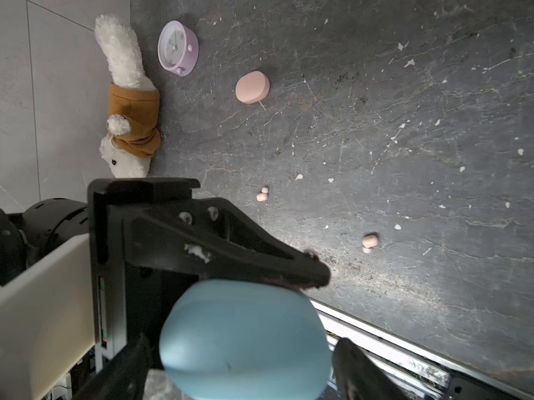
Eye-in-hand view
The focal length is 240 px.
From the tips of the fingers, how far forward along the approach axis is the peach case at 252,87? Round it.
39 cm.
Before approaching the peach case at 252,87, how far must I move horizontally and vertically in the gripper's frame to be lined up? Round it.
Right by 2 cm, then up by 8 cm.
